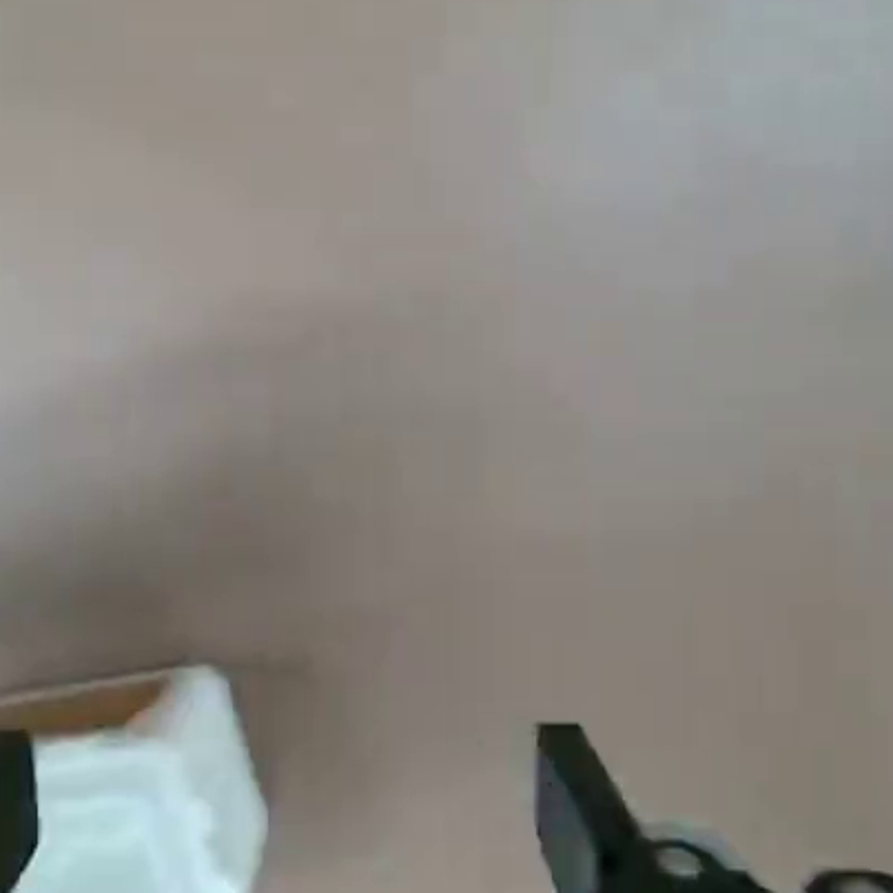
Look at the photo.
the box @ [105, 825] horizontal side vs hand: left
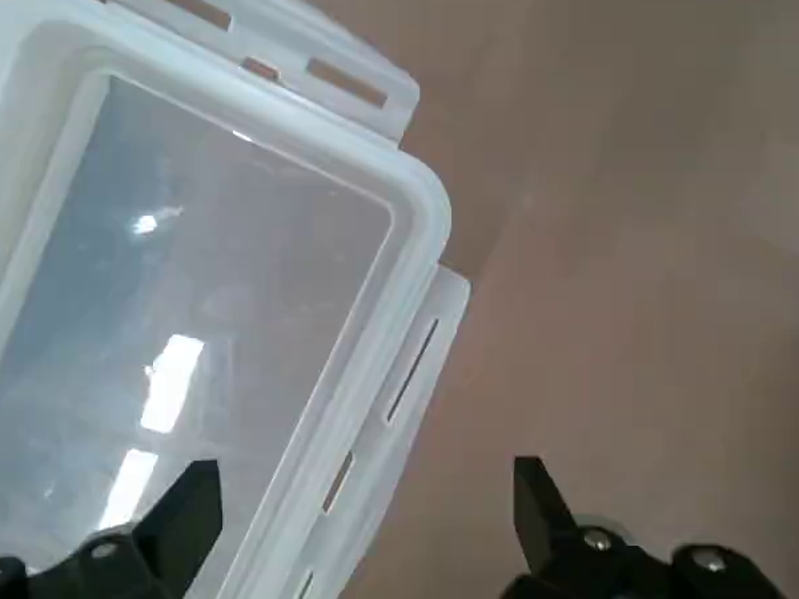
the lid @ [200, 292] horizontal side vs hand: left
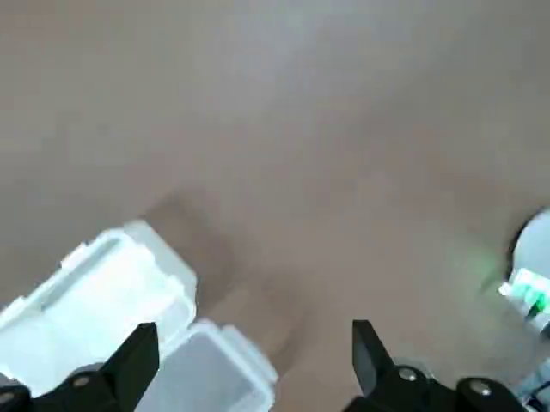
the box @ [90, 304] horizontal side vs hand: left
